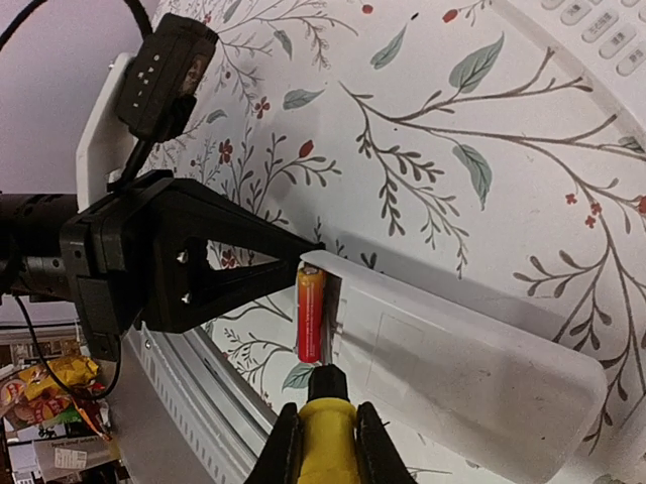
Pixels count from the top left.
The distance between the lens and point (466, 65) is 12 cm.
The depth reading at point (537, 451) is 8 cm.
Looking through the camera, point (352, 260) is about 16 cm away.
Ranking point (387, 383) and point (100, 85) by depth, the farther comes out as point (100, 85).
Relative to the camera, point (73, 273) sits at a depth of 11 cm.
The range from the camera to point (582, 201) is 9 cm.
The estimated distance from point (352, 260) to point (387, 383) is 6 cm.
